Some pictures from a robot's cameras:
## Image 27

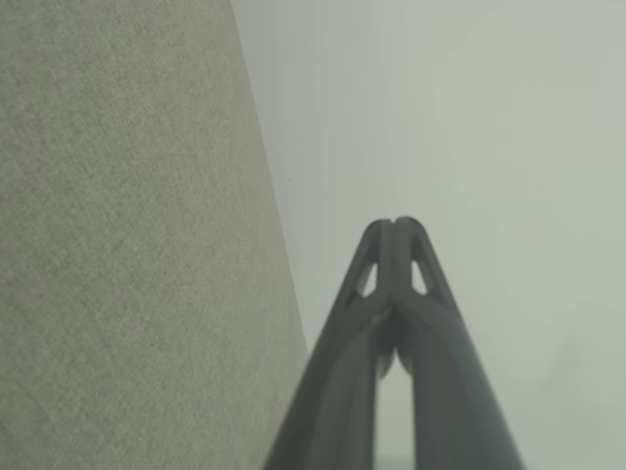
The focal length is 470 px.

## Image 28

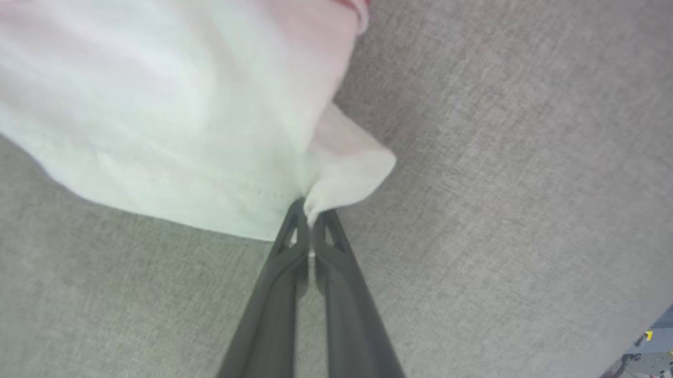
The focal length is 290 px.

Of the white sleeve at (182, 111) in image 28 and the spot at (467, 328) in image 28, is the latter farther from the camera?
Yep.

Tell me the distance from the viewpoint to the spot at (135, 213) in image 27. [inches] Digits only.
9.3

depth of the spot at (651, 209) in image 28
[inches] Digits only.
4.5

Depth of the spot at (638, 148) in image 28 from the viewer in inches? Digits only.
4.1

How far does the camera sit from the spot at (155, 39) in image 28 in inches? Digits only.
3.1

